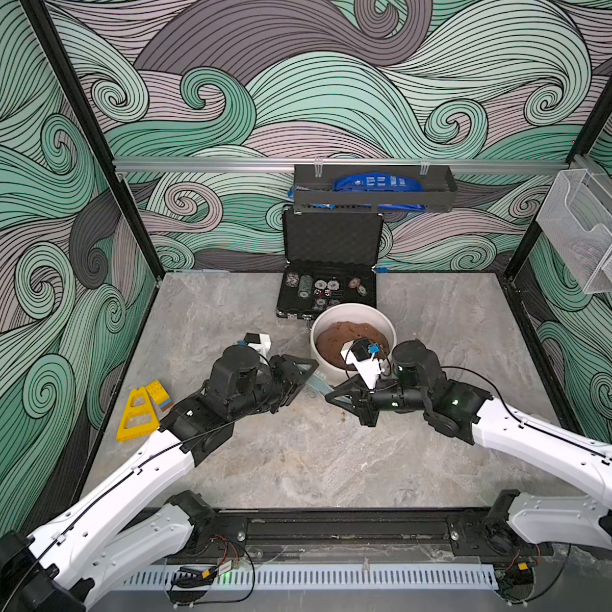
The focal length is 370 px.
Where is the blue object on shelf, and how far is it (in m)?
(346, 184), 0.947 m
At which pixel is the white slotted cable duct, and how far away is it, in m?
(315, 576), 0.710 m
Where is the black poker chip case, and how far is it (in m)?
(342, 248), 1.152 m
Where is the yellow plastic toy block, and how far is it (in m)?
(142, 402), 0.932 m
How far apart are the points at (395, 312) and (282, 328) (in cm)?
34.7
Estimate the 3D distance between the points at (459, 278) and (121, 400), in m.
1.056
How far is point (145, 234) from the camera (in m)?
1.139
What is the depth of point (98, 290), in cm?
94.6
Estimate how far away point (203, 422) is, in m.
0.526
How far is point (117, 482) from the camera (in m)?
0.456
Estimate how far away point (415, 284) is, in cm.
120.9
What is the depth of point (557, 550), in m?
0.732
